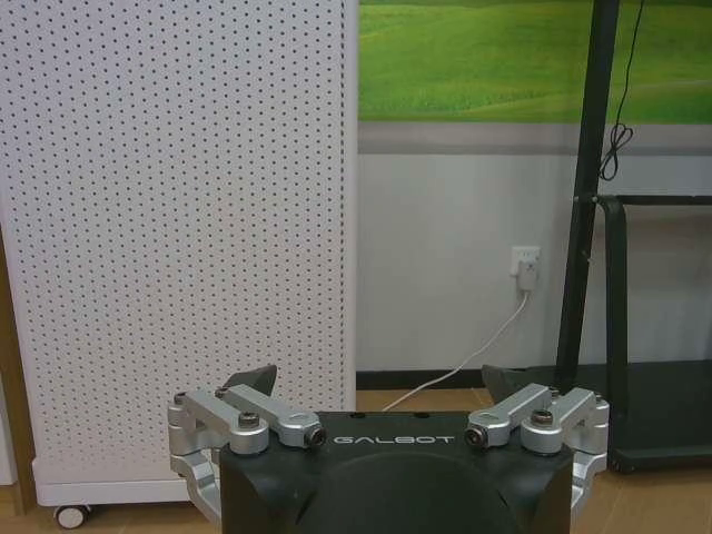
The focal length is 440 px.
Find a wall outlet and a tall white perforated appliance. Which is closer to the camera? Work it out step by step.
Wall outlet: at (527, 255), depth: about 125.3 cm
Tall white perforated appliance: at (179, 134), depth: about 65.2 cm
Depths: 65.2 < 125.3
Closer: tall white perforated appliance
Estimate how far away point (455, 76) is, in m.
1.150
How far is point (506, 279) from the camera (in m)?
1.273
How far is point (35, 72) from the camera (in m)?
0.624
